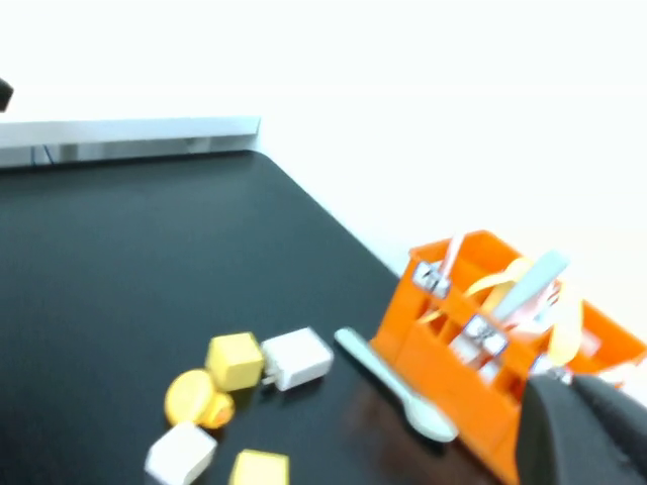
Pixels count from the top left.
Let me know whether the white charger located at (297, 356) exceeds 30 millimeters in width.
yes
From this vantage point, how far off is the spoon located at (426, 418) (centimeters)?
approximately 58.6 centimeters
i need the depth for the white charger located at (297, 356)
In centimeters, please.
approximately 57.2 centimeters
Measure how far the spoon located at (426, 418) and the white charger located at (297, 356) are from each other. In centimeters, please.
approximately 13.7 centimeters
